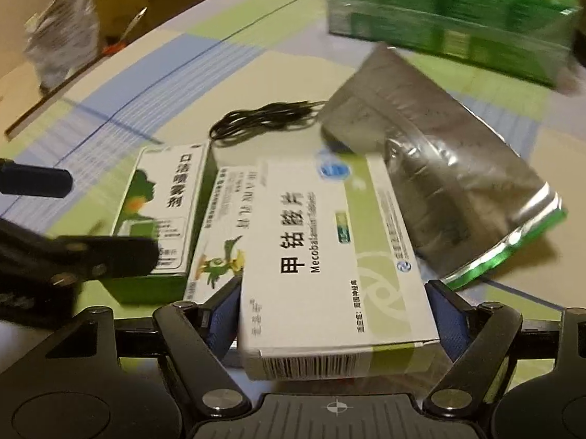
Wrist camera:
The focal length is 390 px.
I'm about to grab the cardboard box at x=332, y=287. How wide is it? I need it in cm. 6.0 cm.
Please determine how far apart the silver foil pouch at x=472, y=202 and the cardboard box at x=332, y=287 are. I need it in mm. 113 mm.
